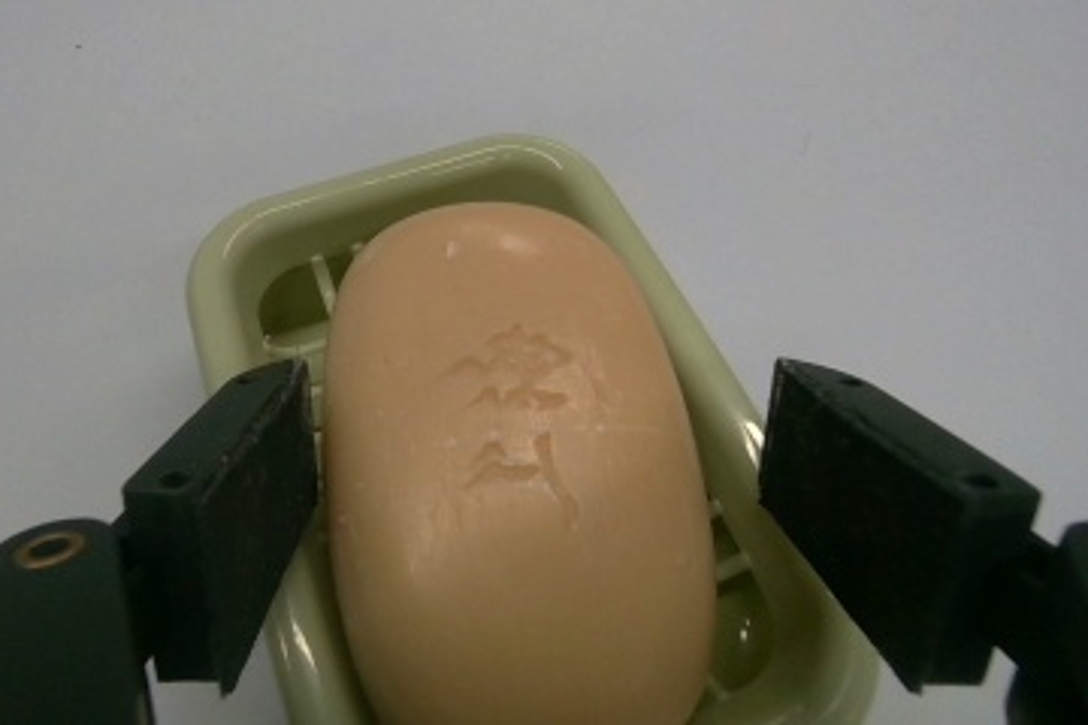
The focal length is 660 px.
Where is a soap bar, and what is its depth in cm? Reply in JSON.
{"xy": [518, 512], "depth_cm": 7.6}
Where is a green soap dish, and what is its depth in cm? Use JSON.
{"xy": [796, 660], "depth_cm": 9.7}
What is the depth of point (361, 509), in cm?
8.0
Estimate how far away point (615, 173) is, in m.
0.17
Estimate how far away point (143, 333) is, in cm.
14.9
